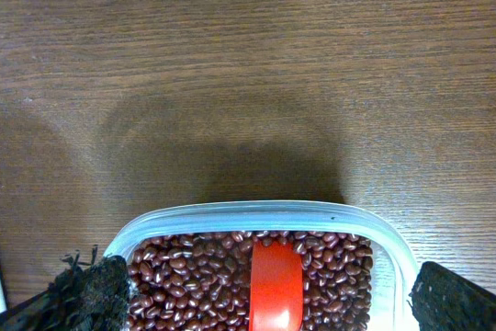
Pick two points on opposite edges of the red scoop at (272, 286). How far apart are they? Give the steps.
Actual size ≈ 2.8 cm
Edge pixels: (251, 286), (301, 286)
Apparent size = 301 - 251 = 50 px
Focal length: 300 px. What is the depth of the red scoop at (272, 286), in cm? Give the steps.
Depth = focal length · actual size / apparent size = 300 · 2.8 / 50 = 16.8 cm
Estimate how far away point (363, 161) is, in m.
0.205
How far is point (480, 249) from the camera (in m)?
0.212
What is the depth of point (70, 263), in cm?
23.1
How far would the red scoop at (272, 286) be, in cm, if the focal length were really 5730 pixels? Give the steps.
Depth = focal length · actual size / apparent size = 5730 · 2.8 / 50 = 320.9 cm
